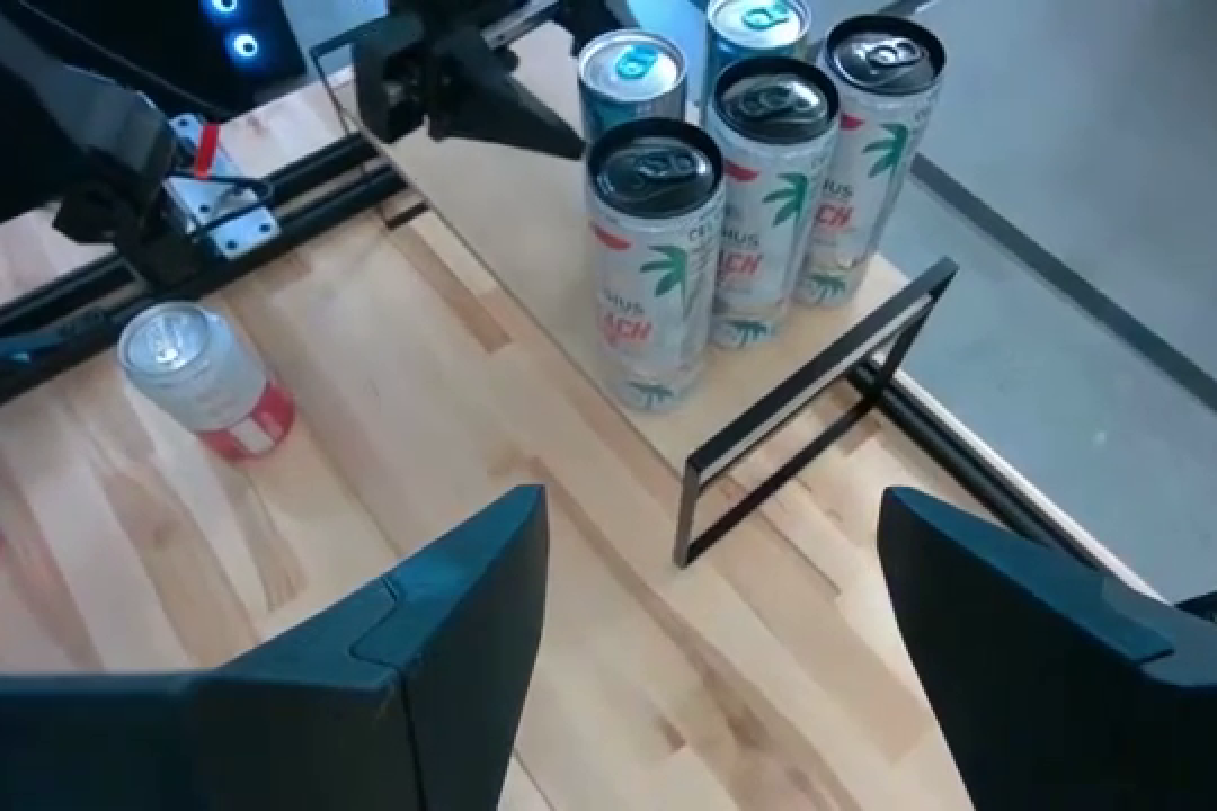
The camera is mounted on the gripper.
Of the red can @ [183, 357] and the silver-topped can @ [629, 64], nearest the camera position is the silver-topped can.
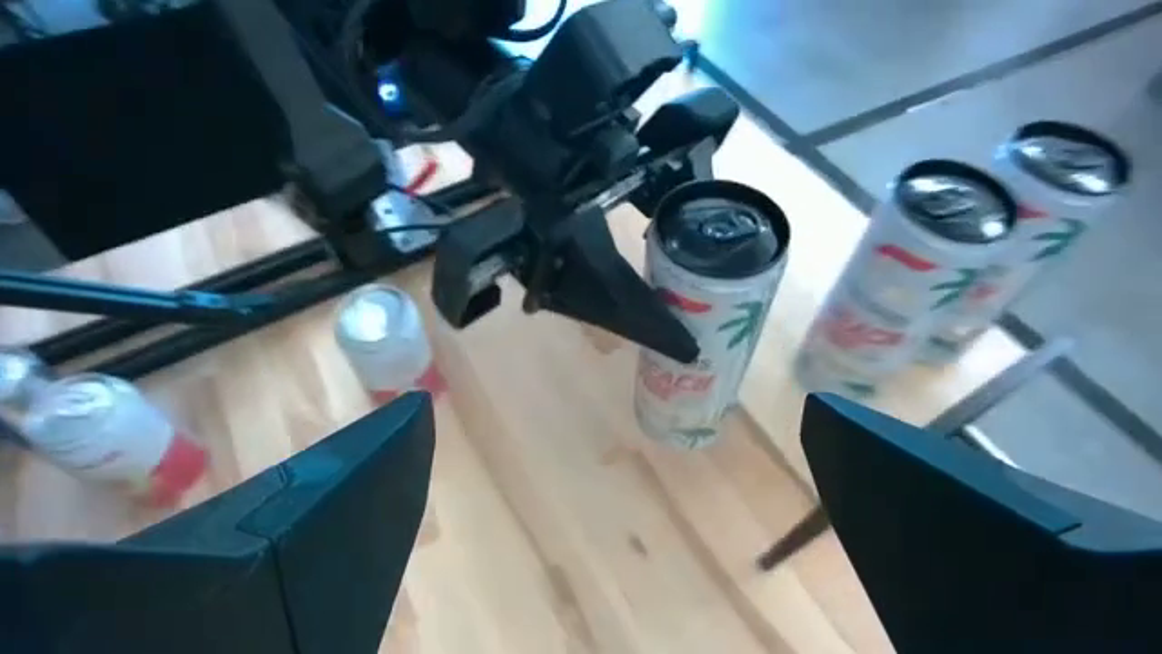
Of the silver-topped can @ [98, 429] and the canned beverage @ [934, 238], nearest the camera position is the canned beverage.
